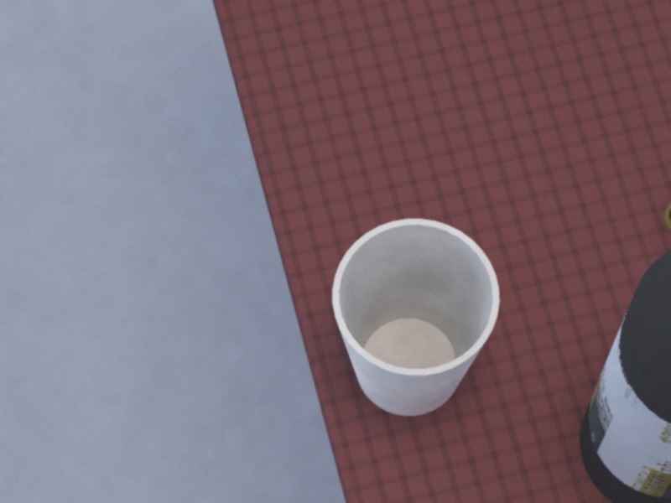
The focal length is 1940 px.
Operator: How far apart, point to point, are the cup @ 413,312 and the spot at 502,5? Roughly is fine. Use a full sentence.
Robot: The vector from the cup @ 413,312 to the spot at 502,5 has a length of 19cm.
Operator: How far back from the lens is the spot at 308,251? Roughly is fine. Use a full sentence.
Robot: In this image, the depth of the spot at 308,251 is roughly 102cm.
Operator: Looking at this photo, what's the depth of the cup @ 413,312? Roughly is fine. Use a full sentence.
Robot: Looking through the camera, the cup @ 413,312 is about 99cm away.
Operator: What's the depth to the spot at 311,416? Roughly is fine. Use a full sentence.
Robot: The camera is separated from the spot at 311,416 by 181cm.
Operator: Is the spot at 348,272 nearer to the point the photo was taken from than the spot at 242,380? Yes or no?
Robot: yes
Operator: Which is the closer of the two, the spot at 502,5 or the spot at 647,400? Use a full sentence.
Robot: Comparing the spot at 502,5 with the spot at 647,400, the nearer to the camera is the spot at 647,400.
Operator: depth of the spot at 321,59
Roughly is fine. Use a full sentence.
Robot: From the lens, the spot at 321,59 is about 106cm away.
